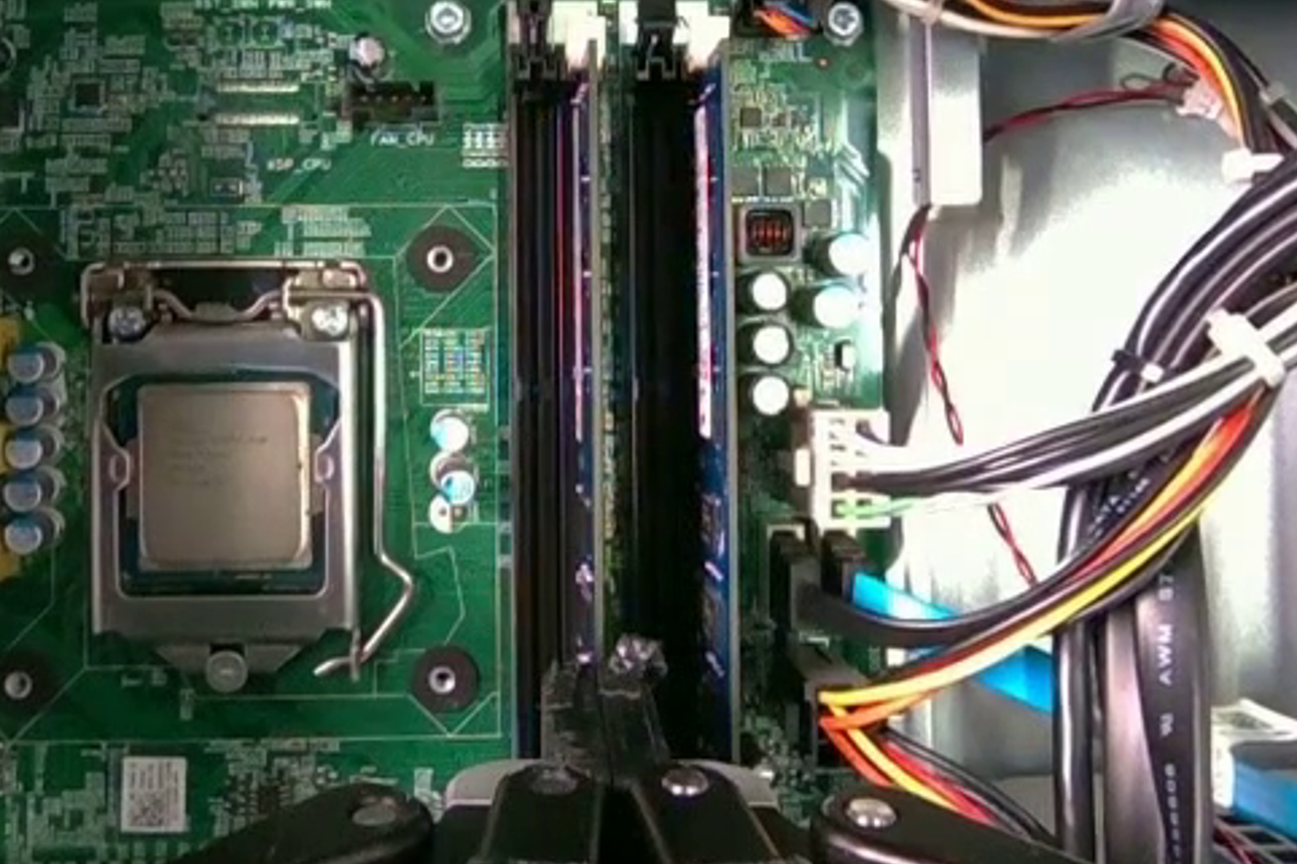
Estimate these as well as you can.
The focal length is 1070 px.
width of the square metal processor socket? -> 1.1in
Depth estimate for the square metal processor socket, please. -> 7.3in
